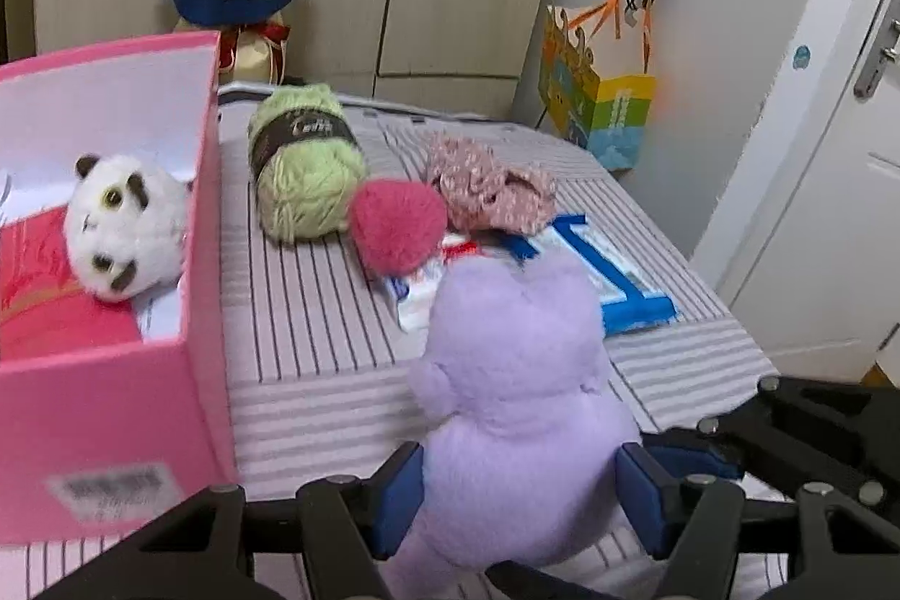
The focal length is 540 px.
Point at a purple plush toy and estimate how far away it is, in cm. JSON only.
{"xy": [511, 404], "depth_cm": 14.7}
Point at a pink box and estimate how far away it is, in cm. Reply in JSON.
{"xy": [78, 447], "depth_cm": 12.1}
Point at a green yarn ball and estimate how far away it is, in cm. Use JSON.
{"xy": [306, 169], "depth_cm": 28.8}
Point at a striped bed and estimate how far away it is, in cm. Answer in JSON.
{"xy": [309, 332], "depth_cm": 27.8}
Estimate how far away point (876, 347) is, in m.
1.321
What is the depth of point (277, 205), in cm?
28.7
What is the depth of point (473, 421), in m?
0.150
